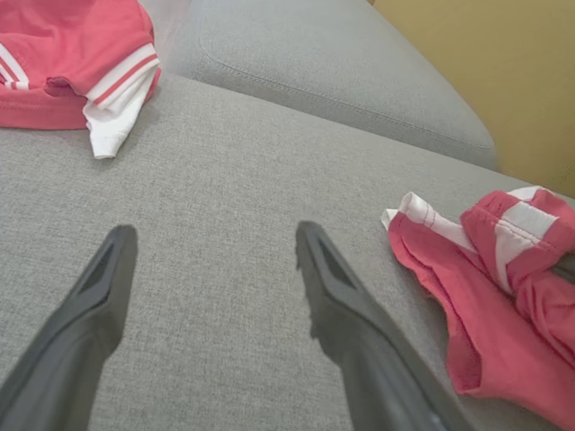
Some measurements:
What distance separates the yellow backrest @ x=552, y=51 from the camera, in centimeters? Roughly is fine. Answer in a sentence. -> The yellow backrest @ x=552, y=51 has a depth from the camera of 74 cm.
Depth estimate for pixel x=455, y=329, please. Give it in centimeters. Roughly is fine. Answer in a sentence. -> The estimated depth of pixel x=455, y=329 from the camera is 23 cm.
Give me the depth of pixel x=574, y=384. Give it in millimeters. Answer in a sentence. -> Relative to the camera, pixel x=574, y=384 sits at a depth of 227 mm.
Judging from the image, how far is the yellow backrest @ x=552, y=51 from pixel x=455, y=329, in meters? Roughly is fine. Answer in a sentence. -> Between the yellow backrest @ x=552, y=51 and pixel x=455, y=329, the distance is 0.72 m.
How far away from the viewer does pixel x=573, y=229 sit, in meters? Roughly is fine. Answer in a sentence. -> Pixel x=573, y=229 is at a depth of 0.23 m.
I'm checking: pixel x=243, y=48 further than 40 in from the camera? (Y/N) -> N.
